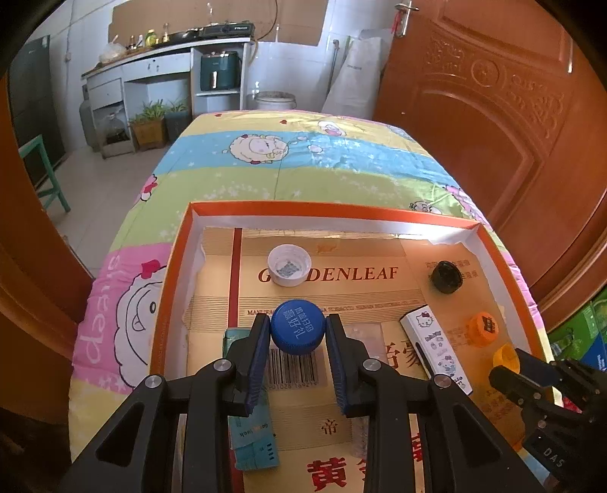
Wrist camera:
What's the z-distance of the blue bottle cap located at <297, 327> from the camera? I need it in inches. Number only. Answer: 4.6
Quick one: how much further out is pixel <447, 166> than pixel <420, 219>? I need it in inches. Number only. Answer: 14.8
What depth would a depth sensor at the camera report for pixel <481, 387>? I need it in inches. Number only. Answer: 4.8
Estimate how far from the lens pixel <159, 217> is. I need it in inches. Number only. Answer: 7.8
